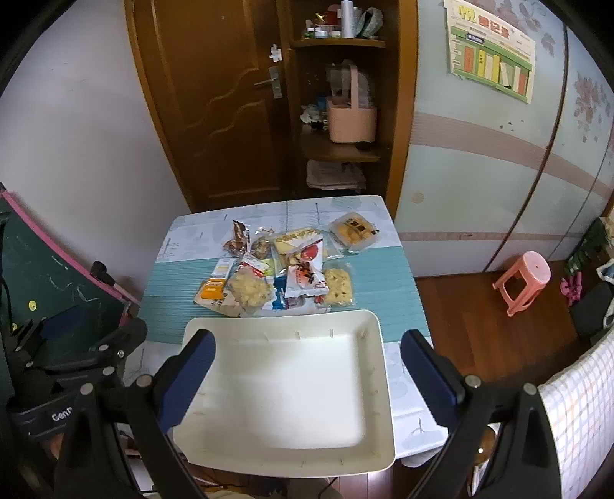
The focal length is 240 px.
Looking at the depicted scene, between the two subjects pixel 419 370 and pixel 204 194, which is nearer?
pixel 419 370

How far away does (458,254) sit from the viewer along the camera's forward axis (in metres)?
1.069

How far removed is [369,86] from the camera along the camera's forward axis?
2.037 feet

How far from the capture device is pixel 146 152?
3.361 feet

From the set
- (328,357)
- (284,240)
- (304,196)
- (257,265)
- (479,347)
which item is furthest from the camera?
(304,196)

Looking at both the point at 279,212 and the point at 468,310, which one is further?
the point at 468,310

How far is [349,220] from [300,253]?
0.171 meters

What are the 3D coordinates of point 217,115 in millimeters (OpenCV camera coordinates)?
(-523, -859, 1080)

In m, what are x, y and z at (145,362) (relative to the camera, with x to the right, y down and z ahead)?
(-0.356, 0.214, 0.391)

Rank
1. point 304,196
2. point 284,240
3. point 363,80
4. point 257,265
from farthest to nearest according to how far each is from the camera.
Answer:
point 304,196 > point 363,80 > point 284,240 > point 257,265

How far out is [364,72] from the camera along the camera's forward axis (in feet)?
1.910

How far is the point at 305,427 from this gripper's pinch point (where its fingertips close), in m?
0.294

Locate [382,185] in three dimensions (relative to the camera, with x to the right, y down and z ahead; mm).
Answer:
(278, -296, 811)

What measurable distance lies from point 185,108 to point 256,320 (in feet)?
4.447

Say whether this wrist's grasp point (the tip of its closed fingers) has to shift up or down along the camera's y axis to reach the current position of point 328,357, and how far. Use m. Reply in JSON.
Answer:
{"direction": "down", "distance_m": 0.126}

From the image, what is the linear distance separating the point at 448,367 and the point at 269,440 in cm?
35.5

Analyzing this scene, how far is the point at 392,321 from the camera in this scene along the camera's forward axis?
42.0 centimetres

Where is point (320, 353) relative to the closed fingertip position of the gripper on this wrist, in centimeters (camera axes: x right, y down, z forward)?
(2.1, 12.1, 26.3)

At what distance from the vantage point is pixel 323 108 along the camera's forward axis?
3.257 feet

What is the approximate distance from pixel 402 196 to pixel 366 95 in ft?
1.315

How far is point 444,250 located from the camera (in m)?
1.047

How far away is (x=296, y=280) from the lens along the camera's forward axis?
1.436ft

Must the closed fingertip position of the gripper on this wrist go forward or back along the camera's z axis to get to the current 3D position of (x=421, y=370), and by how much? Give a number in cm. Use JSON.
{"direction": "back", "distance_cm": 4.3}

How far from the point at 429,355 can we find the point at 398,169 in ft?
2.471

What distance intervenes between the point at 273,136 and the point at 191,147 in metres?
0.539

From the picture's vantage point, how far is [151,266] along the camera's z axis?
1.171 meters
